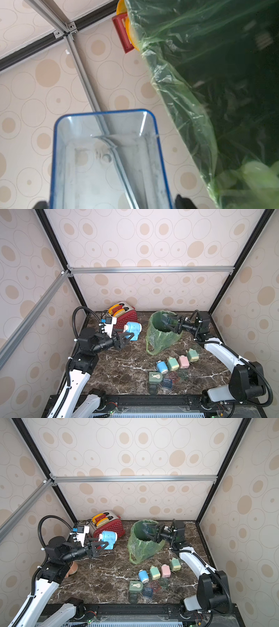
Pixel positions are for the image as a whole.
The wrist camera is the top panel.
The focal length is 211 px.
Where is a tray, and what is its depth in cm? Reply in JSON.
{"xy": [107, 180], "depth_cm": 11.1}
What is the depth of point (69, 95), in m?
0.820
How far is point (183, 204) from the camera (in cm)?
8.7
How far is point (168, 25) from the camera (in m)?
0.160
